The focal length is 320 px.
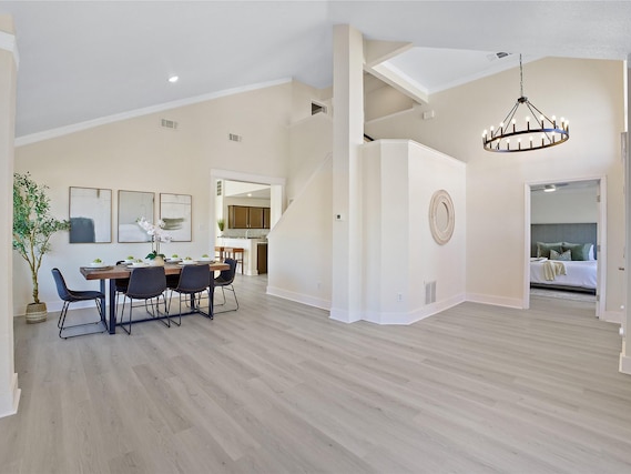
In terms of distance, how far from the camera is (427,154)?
16.0 ft

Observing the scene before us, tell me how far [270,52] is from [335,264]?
3.83m

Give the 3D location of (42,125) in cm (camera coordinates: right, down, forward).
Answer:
(-391, -159, 443)

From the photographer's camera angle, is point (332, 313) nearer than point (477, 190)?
Yes

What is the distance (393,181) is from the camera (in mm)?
4465

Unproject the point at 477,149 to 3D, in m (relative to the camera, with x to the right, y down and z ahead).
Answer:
(2.93, -1.59, 5.85)

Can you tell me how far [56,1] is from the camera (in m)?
2.21

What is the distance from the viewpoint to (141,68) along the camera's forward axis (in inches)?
156

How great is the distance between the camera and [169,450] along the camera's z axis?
5.84 ft

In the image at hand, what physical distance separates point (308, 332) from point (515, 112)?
196 inches

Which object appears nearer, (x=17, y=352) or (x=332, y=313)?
(x=17, y=352)

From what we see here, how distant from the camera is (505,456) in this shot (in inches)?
71.0

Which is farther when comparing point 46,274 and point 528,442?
point 46,274

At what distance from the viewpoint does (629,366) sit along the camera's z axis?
115 inches

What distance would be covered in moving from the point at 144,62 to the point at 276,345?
12.4 ft

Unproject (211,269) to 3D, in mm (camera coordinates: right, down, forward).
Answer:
(-1538, 472, 4631)

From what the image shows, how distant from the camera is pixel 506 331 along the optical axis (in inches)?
163

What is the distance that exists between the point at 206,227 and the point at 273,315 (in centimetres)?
270

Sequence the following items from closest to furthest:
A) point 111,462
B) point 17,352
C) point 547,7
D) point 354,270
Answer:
point 111,462, point 547,7, point 17,352, point 354,270

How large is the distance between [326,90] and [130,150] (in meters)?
5.43

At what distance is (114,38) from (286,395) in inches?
143

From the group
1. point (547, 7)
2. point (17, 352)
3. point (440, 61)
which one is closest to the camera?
point (547, 7)

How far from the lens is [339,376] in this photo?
9.07 ft
